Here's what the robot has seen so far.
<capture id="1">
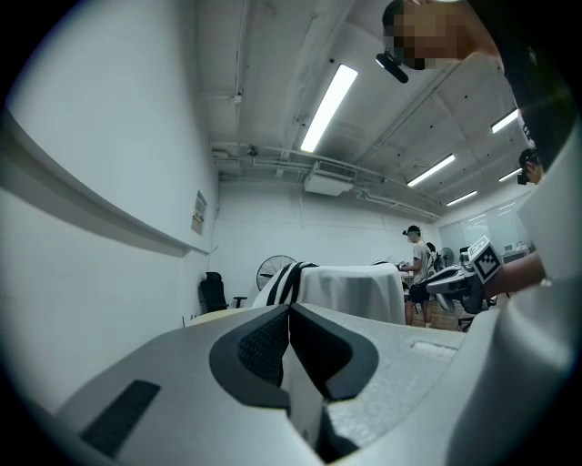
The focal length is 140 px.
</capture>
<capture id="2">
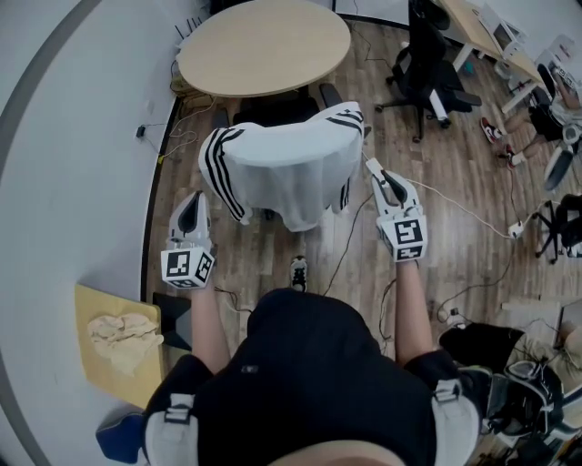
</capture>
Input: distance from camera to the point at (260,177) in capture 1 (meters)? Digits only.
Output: 2.81
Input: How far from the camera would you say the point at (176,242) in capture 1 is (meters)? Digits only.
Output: 1.24
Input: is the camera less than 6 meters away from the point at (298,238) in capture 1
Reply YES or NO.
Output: YES
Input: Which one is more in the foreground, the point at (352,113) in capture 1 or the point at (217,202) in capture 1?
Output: point at (352,113) in capture 1
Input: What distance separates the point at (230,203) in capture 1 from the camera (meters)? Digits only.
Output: 2.57
